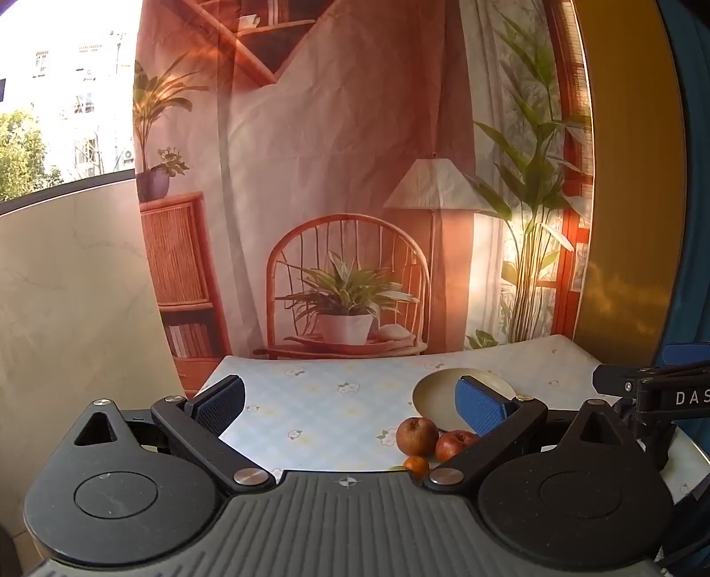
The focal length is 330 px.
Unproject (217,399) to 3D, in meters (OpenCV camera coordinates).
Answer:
(-0.048, 0.037, 0.111)

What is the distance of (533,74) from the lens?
0.597 m

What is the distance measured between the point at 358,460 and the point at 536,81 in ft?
3.077

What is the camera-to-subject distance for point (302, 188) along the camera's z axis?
0.721 metres

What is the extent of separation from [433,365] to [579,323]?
54.4 cm

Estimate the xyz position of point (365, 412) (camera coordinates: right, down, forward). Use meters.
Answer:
(0.035, 0.206, 0.582)

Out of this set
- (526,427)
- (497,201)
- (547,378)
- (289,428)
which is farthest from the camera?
(497,201)

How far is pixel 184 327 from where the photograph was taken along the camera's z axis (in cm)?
85.4

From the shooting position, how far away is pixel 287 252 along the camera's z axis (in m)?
0.781

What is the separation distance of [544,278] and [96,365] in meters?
1.388

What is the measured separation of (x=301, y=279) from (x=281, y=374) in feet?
0.777

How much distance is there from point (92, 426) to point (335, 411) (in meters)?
0.545

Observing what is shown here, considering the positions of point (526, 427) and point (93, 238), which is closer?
point (526, 427)

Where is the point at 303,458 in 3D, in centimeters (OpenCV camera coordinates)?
(-6.8, 25.1, 48.0)

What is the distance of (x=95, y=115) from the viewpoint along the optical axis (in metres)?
2.259

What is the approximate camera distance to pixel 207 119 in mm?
652

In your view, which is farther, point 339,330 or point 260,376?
point 339,330

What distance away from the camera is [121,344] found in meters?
0.913

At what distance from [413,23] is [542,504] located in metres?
0.861

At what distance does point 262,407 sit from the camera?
0.600m

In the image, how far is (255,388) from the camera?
0.660 meters

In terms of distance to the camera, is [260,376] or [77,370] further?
[77,370]

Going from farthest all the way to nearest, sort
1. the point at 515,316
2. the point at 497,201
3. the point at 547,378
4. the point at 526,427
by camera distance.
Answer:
the point at 515,316
the point at 497,201
the point at 547,378
the point at 526,427
